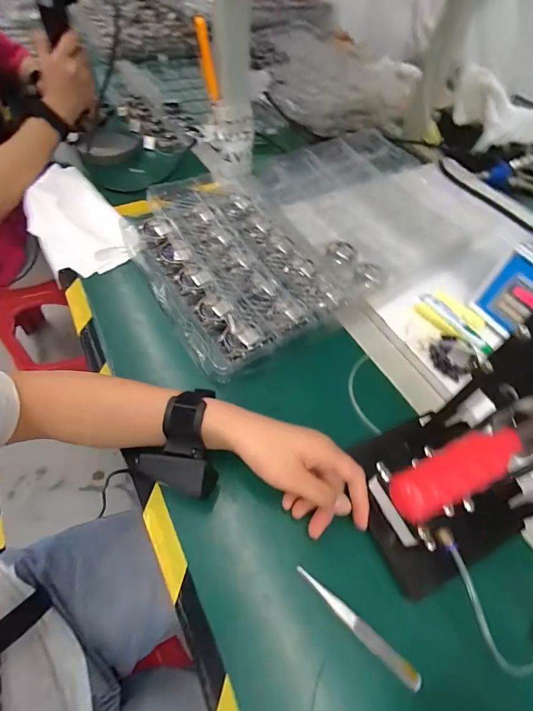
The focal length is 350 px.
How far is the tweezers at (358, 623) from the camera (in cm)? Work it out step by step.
Opposite edges: (298, 565), (421, 688)
Real size across the view ≈ 13.9 cm
Size in the image = sqrt((421 - 298)^2 + (688 - 565)^2) = 174 px
Distance from the camera = focal length * real size / size in the image = 350 * 13.9 / 174 = 28.0 cm
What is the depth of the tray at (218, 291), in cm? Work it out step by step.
Opposite edges: (165, 183), (270, 353)
Real size across the view ≈ 27.8 cm
Size in the image = sqrt((270 - 165)^2 + (353 - 183)^2) = 200 px
Distance from the camera = focal length * real size / size in the image = 350 * 27.8 / 200 = 48.6 cm
